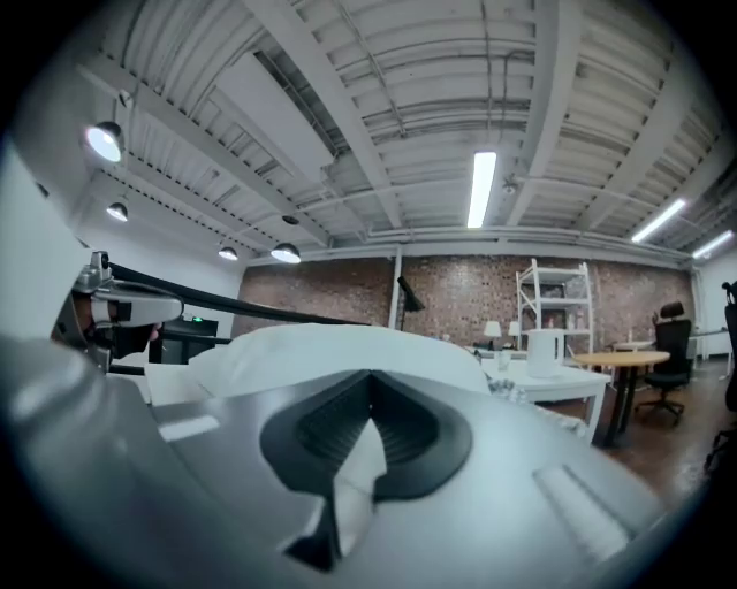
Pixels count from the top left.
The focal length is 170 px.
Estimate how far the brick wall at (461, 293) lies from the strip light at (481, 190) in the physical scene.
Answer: 1.75 metres
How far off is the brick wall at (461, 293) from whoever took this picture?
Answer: 2.76 metres
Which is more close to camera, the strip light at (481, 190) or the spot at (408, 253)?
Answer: the strip light at (481, 190)
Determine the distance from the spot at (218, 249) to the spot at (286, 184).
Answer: 4.10 metres
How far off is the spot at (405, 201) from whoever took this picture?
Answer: 2.70 metres
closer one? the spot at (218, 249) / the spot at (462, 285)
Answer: the spot at (462, 285)
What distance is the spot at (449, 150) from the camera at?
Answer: 1.63 metres
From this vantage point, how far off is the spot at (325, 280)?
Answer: 4.00 metres
